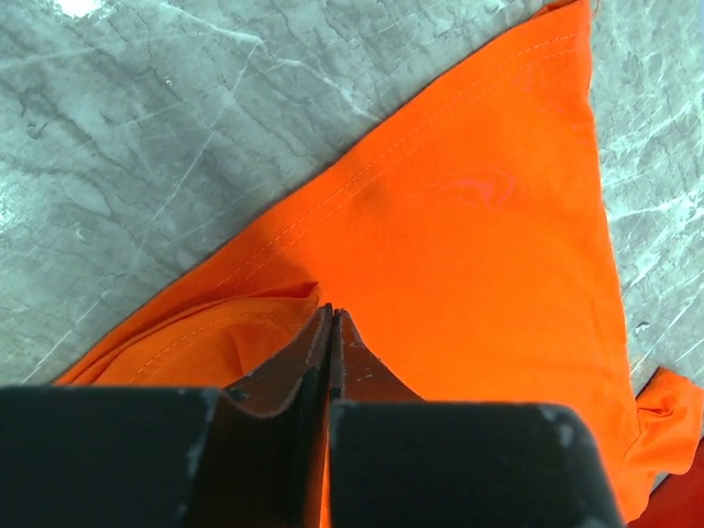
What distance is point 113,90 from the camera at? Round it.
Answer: 13 cm
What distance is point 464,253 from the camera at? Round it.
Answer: 22 cm
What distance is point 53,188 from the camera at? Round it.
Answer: 13 cm
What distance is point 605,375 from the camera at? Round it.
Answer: 34 cm
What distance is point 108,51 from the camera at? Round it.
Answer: 12 cm
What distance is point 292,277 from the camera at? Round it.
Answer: 18 cm
